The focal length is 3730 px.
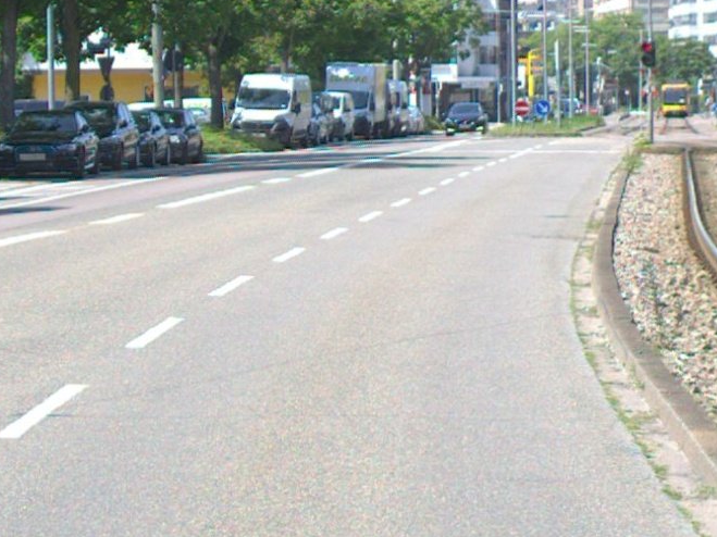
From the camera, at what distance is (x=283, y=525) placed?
42.6 ft

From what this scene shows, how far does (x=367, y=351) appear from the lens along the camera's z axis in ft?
71.0

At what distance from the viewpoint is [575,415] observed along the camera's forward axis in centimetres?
1749

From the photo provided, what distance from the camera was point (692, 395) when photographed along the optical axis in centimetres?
1799

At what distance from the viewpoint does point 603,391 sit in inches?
751

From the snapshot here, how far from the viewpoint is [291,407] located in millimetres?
17951

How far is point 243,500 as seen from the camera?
45.2ft
